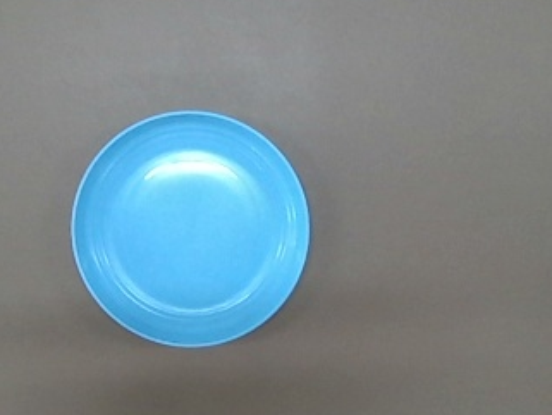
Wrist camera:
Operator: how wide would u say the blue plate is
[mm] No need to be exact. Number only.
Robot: 196
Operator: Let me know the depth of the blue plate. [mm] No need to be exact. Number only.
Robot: 569
